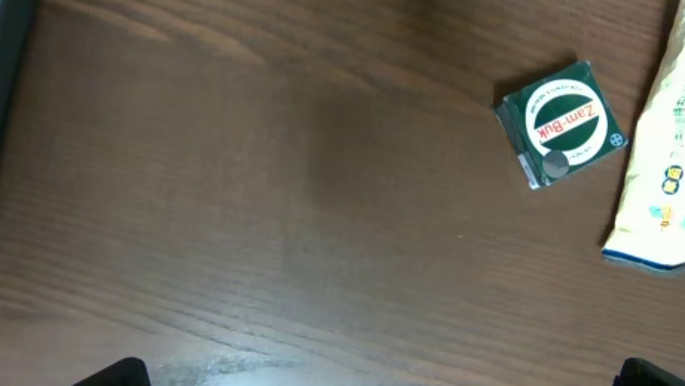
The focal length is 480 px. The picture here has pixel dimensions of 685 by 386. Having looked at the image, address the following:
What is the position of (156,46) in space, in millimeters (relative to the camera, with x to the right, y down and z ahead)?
(-116, -91, 315)

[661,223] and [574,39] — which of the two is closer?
[661,223]

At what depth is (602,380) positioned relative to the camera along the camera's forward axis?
0.307 meters

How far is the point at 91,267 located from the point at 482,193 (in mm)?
248

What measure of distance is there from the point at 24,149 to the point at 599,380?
0.394 meters

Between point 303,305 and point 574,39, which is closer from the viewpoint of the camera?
point 303,305

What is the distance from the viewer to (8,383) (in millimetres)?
288

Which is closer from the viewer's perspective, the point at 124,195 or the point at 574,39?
the point at 124,195

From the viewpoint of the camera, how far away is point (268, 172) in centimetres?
31.0

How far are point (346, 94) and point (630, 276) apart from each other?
0.756 feet

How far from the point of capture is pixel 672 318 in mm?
314

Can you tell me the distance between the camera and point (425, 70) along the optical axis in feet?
1.059

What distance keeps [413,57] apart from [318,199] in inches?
4.50

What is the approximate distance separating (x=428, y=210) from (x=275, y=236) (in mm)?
100

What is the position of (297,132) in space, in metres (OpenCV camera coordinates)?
(-0.028, -0.038, 0.314)

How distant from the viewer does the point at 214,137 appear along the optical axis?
311 millimetres

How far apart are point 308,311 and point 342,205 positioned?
2.75 inches

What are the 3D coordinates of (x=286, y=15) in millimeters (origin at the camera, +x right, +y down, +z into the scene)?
(-36, -115, 322)

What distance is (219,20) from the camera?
31.9cm

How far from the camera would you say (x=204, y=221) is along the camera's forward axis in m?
0.305

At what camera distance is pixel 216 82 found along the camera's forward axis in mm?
314
